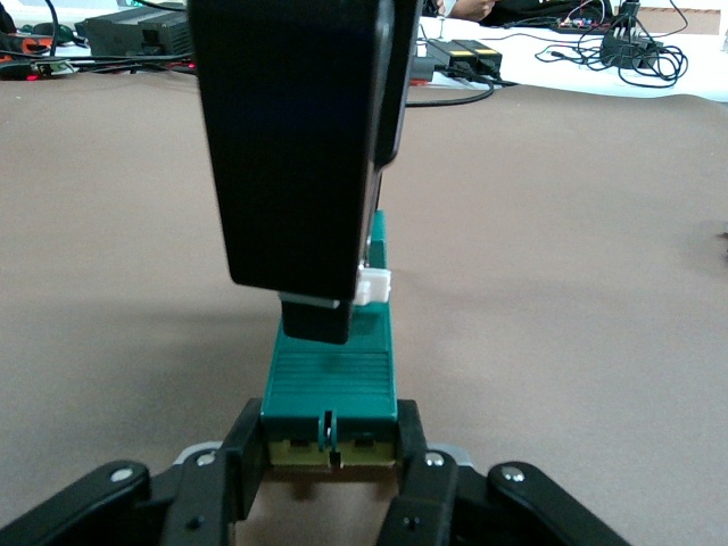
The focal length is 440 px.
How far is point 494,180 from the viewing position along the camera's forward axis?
1.141 ft

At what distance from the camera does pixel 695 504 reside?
0.479 feet

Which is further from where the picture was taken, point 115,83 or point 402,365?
point 115,83

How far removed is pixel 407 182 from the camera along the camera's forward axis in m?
0.341

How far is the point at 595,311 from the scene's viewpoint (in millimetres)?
224

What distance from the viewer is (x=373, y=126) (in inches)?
3.23

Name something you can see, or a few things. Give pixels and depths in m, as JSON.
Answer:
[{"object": "load switch", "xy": [330, 375], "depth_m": 0.147}]

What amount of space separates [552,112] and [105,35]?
60.5 centimetres

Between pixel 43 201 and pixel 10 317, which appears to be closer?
pixel 10 317

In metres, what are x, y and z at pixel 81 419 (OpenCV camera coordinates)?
(-0.108, 0.054, 0.165)

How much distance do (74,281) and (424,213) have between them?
0.694 ft

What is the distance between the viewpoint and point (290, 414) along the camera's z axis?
13.6 cm

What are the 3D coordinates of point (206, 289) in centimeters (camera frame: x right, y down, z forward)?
(-8.4, 0.6, 22.9)

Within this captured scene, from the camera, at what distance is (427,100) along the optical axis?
52.0cm

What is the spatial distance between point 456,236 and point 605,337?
0.347 ft

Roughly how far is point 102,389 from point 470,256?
197 mm

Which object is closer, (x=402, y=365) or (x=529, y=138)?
(x=402, y=365)

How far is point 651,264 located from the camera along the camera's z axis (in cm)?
26.0
